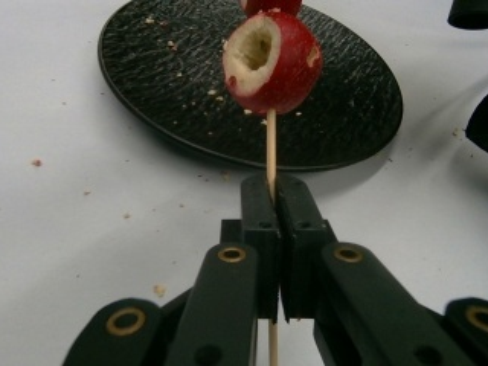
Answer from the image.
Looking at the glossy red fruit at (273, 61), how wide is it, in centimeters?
2.7

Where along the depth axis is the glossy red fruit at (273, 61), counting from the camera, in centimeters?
8.7

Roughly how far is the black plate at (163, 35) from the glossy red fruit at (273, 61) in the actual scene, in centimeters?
17.8

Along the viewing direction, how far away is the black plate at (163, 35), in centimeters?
23.7

